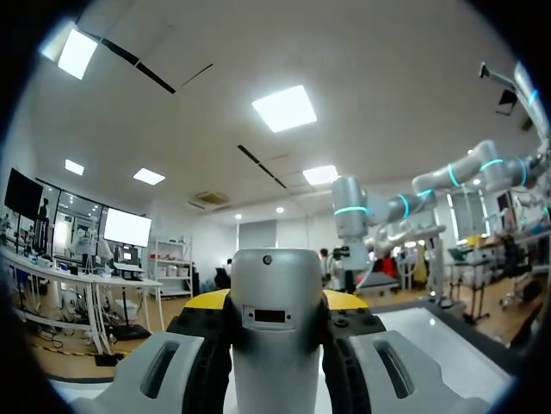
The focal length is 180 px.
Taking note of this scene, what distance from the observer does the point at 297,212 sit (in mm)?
5275

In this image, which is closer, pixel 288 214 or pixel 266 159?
pixel 266 159

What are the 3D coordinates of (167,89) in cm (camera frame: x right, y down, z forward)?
(-120.6, -133.2, 133.6)

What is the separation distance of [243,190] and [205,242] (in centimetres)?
235.4

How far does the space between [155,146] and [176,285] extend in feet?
11.903

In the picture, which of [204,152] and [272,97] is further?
[204,152]

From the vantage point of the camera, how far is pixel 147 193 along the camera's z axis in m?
3.729

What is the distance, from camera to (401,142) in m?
2.321

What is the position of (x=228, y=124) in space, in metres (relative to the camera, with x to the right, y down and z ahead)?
(-0.662, -1.146, 2.093)

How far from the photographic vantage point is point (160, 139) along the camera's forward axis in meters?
2.111

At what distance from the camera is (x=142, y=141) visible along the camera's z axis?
2.029 meters

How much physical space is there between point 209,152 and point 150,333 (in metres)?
2.710

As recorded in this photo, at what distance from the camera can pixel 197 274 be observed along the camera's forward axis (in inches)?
182.60

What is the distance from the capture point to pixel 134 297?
2678 mm

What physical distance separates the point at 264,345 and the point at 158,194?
16.002 feet

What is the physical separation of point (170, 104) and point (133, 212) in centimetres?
431.7

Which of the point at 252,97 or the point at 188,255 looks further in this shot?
the point at 188,255

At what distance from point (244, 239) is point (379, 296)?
425.7 centimetres

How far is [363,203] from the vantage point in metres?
0.505

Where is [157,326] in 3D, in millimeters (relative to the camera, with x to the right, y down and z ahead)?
(-1727, 1598, 1781)

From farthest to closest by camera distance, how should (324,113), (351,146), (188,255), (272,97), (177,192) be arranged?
(188,255), (177,192), (351,146), (324,113), (272,97)

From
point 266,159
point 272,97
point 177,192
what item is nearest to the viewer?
point 272,97

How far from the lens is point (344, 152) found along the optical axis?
274.1cm
